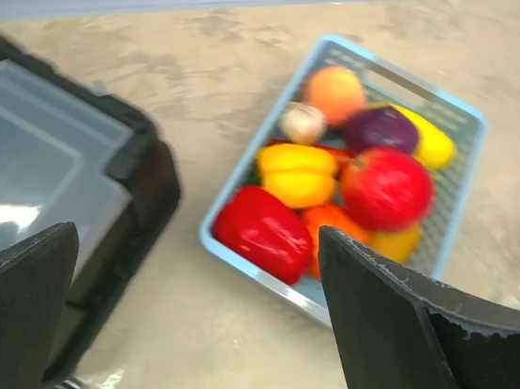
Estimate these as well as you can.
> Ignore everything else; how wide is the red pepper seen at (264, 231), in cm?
Approx. 5.9 centimetres.
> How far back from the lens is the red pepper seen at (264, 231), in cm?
Approx. 35.7 centimetres.
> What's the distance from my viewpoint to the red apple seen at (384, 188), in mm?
Approx. 350 millimetres.
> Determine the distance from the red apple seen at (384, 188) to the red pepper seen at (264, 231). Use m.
Approx. 0.111 metres.
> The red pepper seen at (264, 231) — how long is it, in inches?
Approx. 3.5 inches.
